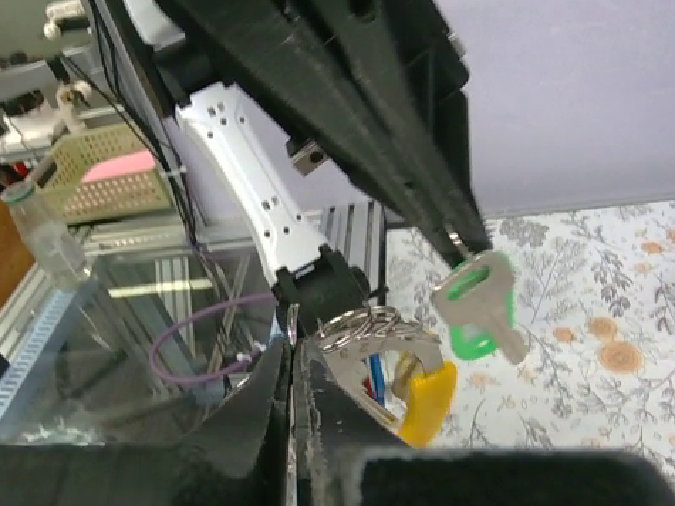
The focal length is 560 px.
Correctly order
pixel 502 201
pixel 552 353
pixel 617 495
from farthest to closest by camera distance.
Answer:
1. pixel 502 201
2. pixel 552 353
3. pixel 617 495

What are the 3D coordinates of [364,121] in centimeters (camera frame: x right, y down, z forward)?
(0.8, -3.9, 17.0)

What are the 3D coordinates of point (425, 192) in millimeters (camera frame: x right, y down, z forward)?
(26, -18, 167)

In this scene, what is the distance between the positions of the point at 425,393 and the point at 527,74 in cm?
64.2

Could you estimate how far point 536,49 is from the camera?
694 millimetres

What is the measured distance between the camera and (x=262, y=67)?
17.3 cm

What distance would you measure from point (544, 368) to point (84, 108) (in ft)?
3.93

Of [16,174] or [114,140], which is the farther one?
[16,174]

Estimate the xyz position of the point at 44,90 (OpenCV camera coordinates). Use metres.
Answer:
(-0.721, -0.402, 1.331)

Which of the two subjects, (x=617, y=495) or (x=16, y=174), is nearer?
(x=617, y=495)

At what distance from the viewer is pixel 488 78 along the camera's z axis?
722 millimetres

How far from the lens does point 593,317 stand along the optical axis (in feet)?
1.99

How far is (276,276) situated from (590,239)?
414mm

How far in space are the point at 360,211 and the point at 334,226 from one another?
1.93 inches

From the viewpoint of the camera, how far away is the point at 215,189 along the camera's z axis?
85.8 cm

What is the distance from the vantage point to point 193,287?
0.80 m

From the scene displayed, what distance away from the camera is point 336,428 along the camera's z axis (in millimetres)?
84

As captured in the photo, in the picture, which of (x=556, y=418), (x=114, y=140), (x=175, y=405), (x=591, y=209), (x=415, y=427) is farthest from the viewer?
(x=114, y=140)

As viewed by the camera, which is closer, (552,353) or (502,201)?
(552,353)

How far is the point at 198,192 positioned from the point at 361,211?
0.26 m

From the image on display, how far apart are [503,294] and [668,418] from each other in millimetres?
435

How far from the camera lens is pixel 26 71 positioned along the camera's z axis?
2.314ft

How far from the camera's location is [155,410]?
62.6 centimetres
